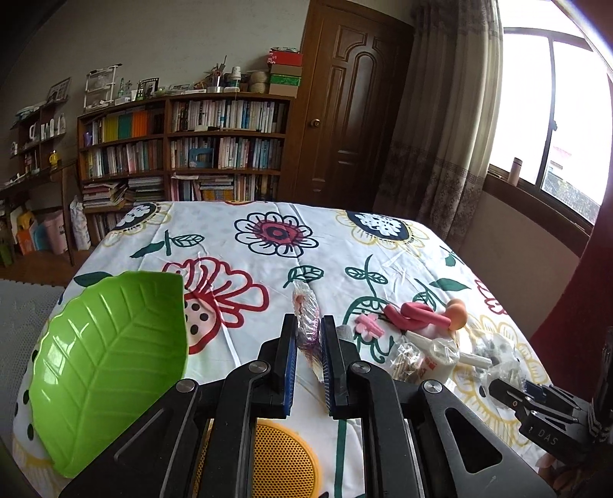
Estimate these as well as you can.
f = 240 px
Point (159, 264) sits 0.3 meters from the camera.
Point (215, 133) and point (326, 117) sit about 0.8 meters from each other.
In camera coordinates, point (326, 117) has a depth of 1.5 meters.
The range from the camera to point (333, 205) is 1.9 meters.
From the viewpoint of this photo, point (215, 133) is 1.3 meters away.
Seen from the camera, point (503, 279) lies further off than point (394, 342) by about 0.7 meters.
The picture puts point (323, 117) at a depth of 1.5 meters.
